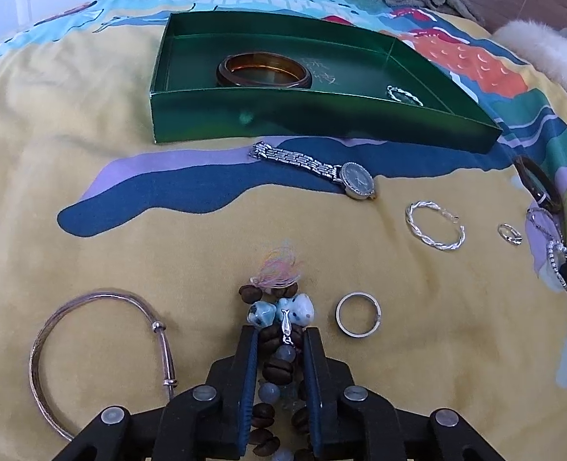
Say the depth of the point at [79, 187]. I'd say 5.4 inches.
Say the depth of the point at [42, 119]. I'd say 6.7 inches.
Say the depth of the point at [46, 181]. I'd say 5.4 inches.
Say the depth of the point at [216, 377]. I'd say 3.3 inches.
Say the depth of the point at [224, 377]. I'd say 3.3 inches.
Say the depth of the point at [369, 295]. I'd say 5.1 inches.
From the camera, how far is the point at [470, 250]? It's about 6.2 inches away.
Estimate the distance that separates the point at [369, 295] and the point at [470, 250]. It comes to 3.2 inches.
